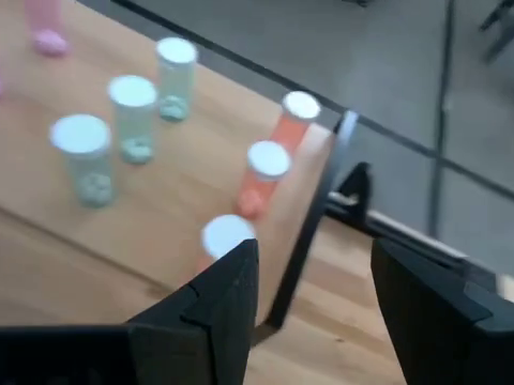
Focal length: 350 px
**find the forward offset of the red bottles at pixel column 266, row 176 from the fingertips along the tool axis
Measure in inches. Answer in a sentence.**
That'd be 4.0 in.

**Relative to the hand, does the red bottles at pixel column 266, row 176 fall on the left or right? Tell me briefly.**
Left, that's it.

